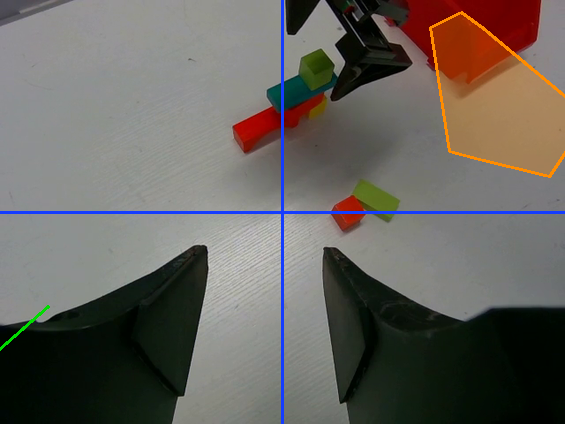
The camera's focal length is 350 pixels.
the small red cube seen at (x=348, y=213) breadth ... 3.3 cm
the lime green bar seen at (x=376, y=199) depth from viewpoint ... 38.1 cm
